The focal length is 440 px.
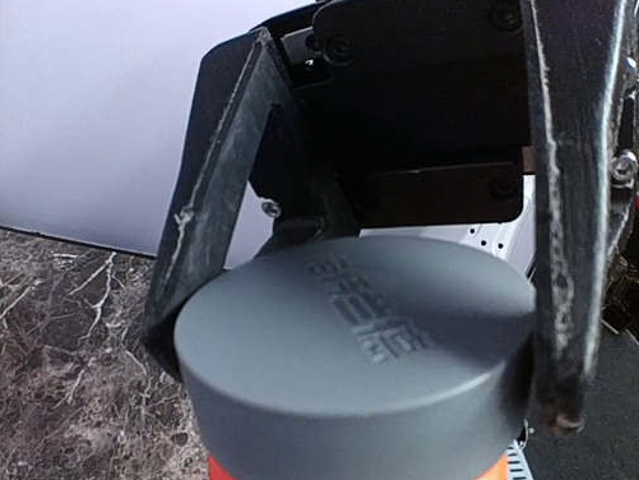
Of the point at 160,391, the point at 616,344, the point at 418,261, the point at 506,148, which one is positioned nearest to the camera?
the point at 418,261

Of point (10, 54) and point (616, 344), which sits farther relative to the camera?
point (616, 344)

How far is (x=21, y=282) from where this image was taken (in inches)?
19.24

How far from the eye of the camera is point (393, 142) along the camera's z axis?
0.11 m

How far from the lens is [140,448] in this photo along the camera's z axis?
1.131 feet

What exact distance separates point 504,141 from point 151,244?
65.5 cm

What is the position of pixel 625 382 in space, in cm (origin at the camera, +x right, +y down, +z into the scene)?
(49.8, 23.0, 56.5)

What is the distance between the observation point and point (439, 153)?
11.2 cm

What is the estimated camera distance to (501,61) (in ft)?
0.29

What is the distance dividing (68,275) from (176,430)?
11.35 inches

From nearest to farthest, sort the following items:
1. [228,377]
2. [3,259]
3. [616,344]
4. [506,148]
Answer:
1. [228,377]
2. [506,148]
3. [3,259]
4. [616,344]

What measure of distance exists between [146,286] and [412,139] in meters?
0.52

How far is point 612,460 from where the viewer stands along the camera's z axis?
415 millimetres

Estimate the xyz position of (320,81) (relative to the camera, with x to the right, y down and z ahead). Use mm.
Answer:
(0, -41, 109)

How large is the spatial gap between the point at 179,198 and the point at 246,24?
53.5cm

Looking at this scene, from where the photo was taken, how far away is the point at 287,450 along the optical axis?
0.134ft

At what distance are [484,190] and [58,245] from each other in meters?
0.64

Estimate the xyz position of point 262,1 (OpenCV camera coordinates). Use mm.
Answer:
(-78, -312, 516)

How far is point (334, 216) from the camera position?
121mm

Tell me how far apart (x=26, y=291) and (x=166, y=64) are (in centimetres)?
35.6

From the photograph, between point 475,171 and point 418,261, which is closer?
point 418,261

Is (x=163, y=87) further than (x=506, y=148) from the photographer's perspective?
Yes

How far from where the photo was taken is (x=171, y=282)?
2.69 inches
